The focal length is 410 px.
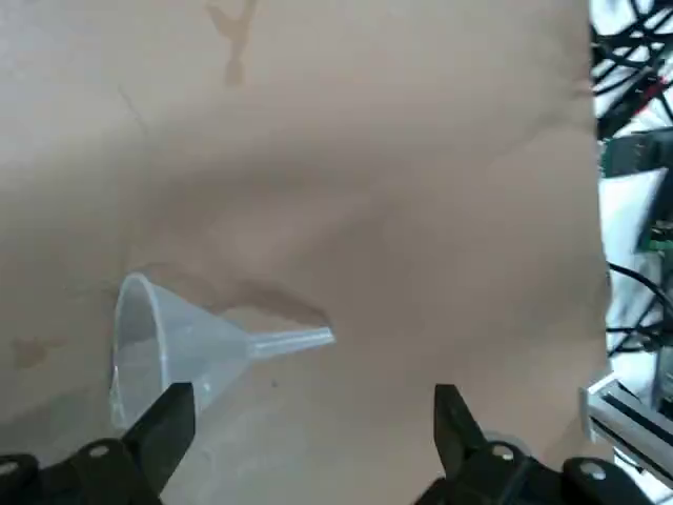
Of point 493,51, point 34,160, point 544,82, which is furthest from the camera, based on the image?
point 544,82

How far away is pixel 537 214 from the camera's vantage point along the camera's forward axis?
315 millimetres

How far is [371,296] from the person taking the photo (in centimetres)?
28.2

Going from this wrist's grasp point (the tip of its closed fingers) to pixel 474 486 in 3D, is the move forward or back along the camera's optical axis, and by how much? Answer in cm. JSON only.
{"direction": "back", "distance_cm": 7.7}

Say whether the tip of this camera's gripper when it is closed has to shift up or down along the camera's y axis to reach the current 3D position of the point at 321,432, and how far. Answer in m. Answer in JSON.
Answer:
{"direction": "down", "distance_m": 0.080}

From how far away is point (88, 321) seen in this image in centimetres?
22.0

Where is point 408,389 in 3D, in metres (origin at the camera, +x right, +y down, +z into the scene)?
(0.056, 0.104, 0.323)

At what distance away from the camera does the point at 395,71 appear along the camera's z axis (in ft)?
0.786

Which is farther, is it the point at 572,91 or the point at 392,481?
the point at 392,481

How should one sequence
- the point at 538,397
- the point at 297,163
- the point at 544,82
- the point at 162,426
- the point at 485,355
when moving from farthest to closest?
the point at 538,397 > the point at 485,355 > the point at 544,82 > the point at 297,163 > the point at 162,426

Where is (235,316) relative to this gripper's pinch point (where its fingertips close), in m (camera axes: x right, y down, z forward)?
(-0.055, -0.015, 0.094)

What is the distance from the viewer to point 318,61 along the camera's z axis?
0.728ft

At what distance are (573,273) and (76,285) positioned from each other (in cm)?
36.9

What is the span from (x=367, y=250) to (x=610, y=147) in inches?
8.66

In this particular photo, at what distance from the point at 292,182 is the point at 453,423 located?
165 millimetres

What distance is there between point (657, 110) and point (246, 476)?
425 millimetres

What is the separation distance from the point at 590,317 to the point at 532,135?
194mm

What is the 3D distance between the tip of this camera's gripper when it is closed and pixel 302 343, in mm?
118

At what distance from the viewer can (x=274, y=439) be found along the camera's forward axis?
29.0 centimetres

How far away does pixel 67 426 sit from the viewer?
23.3cm

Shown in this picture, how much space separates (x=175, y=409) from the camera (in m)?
0.125

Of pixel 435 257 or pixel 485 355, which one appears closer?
pixel 435 257

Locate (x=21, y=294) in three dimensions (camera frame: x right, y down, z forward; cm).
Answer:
(-16.0, 1.8, 20.4)

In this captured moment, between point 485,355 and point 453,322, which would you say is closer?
point 453,322

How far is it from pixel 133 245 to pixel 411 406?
0.240 metres

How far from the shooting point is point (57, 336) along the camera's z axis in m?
0.216

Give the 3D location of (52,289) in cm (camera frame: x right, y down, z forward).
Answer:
(-14.8, 1.6, 20.8)
